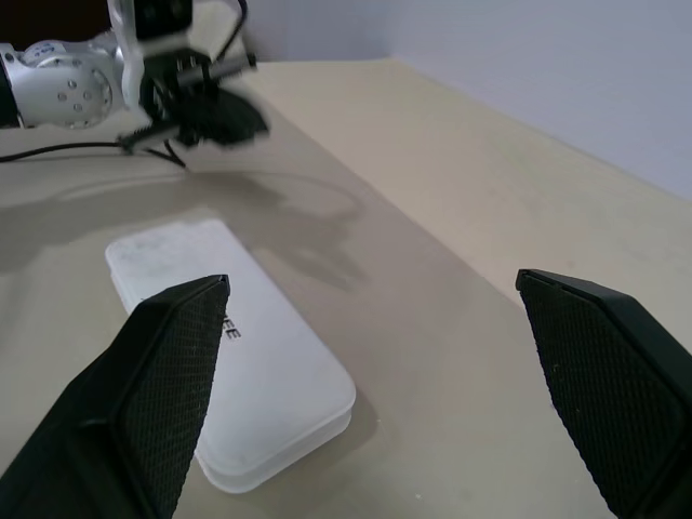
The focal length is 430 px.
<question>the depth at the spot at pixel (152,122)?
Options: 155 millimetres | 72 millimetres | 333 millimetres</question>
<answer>333 millimetres</answer>
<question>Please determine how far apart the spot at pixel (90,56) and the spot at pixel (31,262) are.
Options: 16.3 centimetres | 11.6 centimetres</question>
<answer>16.3 centimetres</answer>
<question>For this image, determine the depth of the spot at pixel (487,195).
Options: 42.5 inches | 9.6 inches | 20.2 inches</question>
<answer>20.2 inches</answer>
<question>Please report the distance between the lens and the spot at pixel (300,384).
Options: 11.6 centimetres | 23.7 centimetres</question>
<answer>23.7 centimetres</answer>
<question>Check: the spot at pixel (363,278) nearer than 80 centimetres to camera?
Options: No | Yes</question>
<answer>Yes</answer>
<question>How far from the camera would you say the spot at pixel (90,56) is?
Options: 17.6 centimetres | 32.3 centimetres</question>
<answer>32.3 centimetres</answer>
